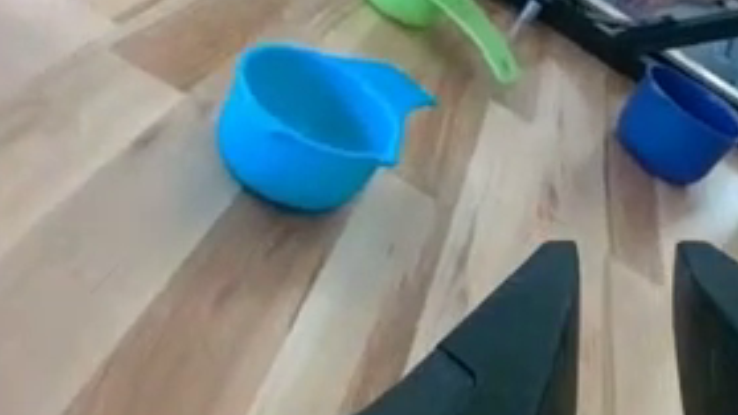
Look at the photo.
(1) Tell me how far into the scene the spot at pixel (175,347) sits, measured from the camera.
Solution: Roughly 11.7 inches.
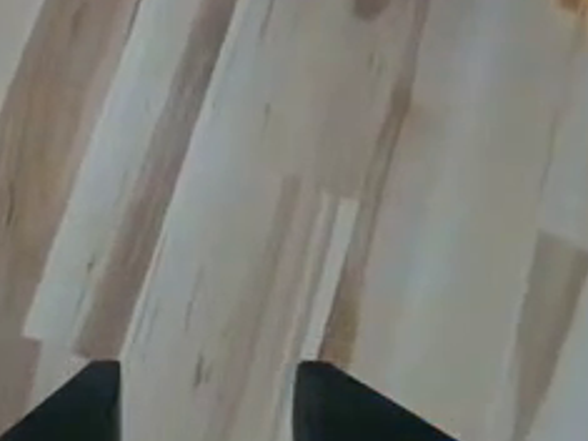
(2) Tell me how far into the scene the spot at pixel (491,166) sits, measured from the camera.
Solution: Roughly 17.4 inches.
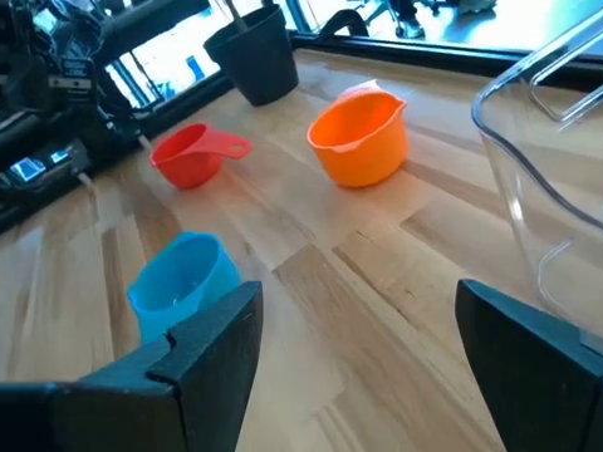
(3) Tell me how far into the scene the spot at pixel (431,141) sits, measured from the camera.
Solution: Roughly 13.6 inches.
